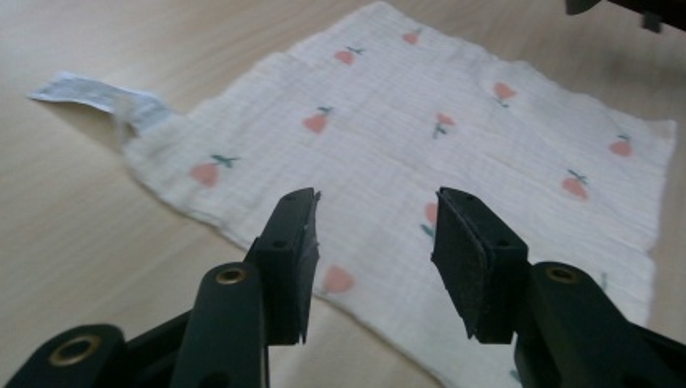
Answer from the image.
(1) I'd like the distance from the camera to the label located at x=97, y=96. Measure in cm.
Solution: 22.4
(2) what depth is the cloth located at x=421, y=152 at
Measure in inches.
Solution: 9.2
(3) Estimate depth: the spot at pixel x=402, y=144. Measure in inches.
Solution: 9.3
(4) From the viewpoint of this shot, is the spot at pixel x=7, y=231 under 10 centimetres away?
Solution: No
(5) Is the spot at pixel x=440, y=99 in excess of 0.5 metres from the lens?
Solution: No
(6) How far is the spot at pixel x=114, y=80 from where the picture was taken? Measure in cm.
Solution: 23.4
